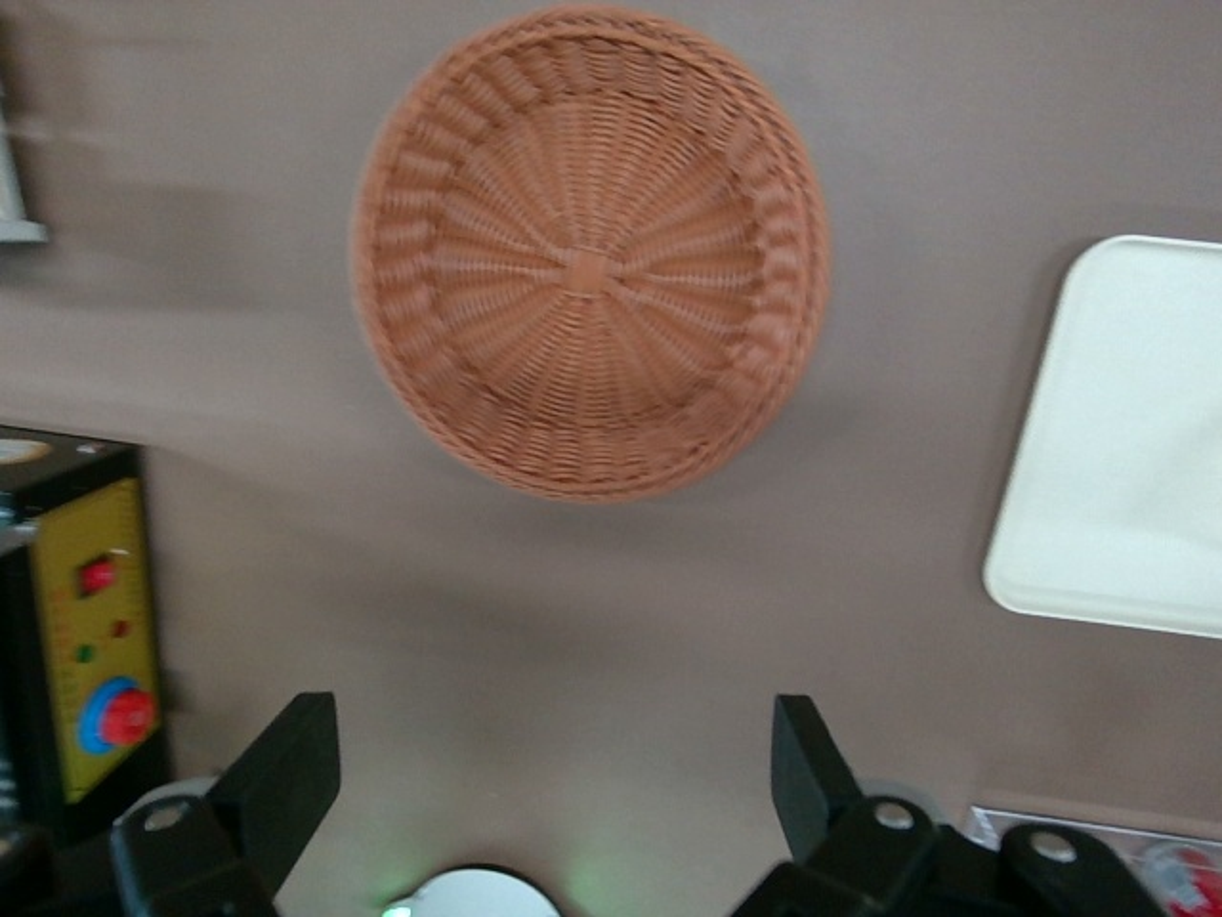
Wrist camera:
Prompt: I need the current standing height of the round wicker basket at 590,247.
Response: Approx. 60 millimeters

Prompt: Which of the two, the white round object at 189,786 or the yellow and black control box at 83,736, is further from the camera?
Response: The white round object

